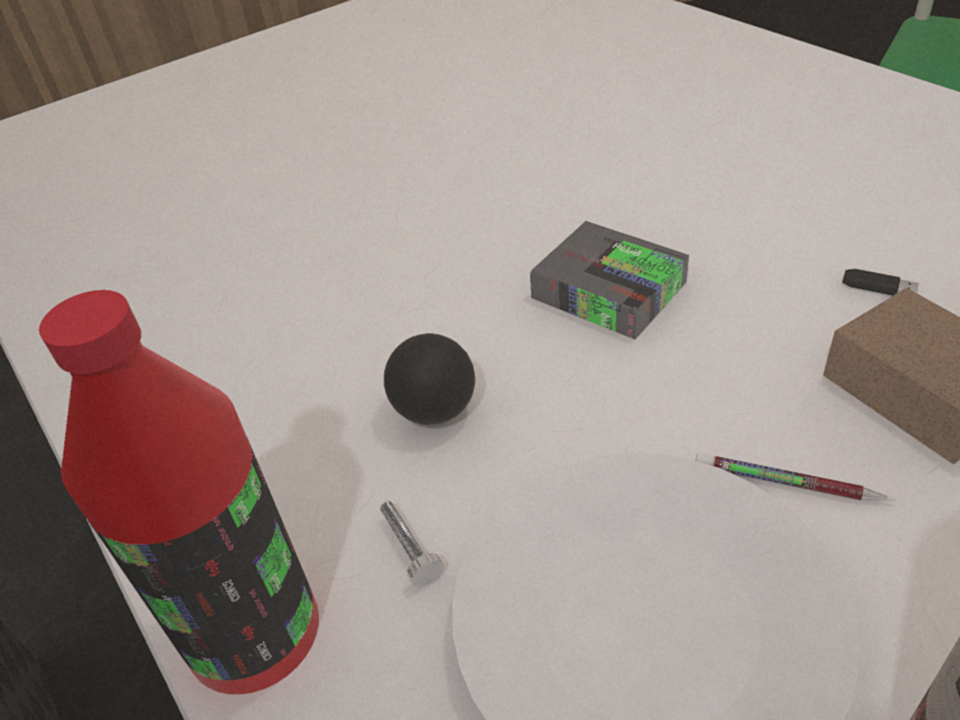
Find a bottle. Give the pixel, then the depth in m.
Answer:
(179, 500), 0.310 m

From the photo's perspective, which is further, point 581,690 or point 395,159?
point 395,159

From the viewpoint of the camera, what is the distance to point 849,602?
0.391 m

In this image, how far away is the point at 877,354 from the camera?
48.1cm

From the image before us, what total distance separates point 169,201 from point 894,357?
60.6cm

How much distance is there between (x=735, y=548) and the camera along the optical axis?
43.2 cm

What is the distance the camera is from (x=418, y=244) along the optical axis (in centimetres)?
67.2

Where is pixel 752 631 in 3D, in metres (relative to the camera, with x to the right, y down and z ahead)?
(0.131, 0.131, 0.402)

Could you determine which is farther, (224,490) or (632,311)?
(632,311)

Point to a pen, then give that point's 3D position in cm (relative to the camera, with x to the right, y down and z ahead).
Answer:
(792, 478), at (17.3, 6.6, 46.2)

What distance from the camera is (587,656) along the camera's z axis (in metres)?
0.400

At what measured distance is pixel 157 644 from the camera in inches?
16.94

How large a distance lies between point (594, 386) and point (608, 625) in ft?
0.559

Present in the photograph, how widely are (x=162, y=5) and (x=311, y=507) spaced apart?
2720mm

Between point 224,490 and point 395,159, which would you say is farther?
point 395,159

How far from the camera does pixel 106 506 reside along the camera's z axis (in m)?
0.306

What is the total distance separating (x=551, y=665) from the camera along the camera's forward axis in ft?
1.308

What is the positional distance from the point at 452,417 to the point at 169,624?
202 millimetres

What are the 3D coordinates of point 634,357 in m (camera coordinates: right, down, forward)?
(0.103, -0.002, 0.554)
